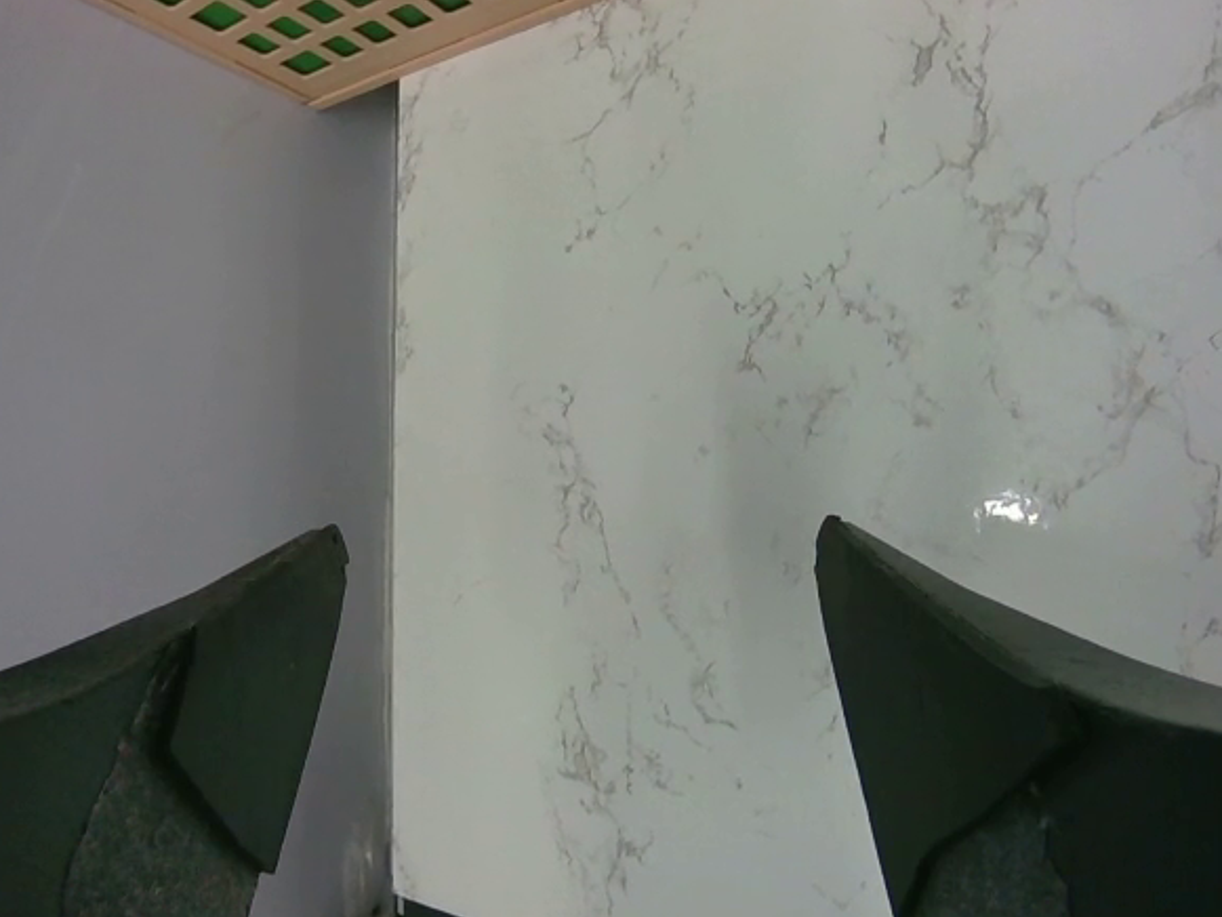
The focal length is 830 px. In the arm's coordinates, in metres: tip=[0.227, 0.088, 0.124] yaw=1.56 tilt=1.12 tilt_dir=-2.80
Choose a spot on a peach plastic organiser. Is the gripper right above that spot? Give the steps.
Peach plastic organiser: at (324, 15)
Going straight down, the gripper lands at: (812, 544)
Gap right in the picture ≈ -0.169 m
Gap up in the picture ≈ 0.208 m
Picture right, in the arm's axes = (cos(yaw), sin(yaw)) = (cos(1.56), sin(1.56)) = (0.011, 1.000)
Picture up, in the arm's axes = (-sin(yaw), cos(yaw)) = (-1.000, 0.011)
Move = gap right × picture right + gap up × picture up = -0.169 × (0.011, 1.000) + 0.208 × (-1.000, 0.011) = (-0.210, -0.167) m
Target = tip + move = (0.227, 0.088) + (-0.210, -0.167) = (0.017, -0.079) m
Distance to move = √((-0.210)² + (-0.167)²) = 0.268 m
Lined up (within 0.02 m)? 0.268 ≥ 0.02, so no
